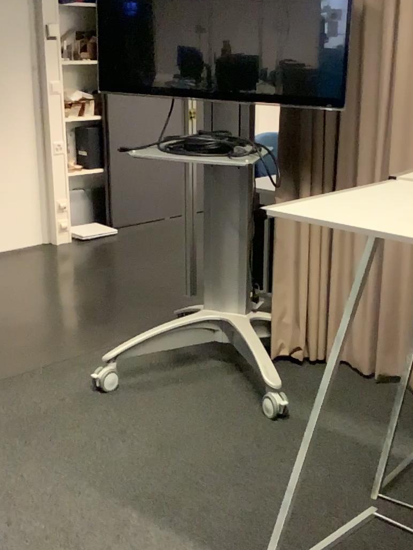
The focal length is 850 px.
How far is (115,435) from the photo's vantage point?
329cm

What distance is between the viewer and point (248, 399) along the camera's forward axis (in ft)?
11.9

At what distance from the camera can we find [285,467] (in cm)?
307

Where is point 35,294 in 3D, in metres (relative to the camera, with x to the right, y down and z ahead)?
(-0.99, 0.11, 5.00)

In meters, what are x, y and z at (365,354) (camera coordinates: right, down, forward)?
(0.71, 0.36, 3.79)

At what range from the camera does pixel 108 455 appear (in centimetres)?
313

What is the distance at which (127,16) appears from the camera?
3.59m

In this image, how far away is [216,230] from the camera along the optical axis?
152 inches

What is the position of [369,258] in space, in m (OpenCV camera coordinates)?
(0.70, -0.07, 3.64)

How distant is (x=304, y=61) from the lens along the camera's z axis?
11.0ft

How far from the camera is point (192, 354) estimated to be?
4047 mm

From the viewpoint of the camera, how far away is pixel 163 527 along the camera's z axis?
2.67 m
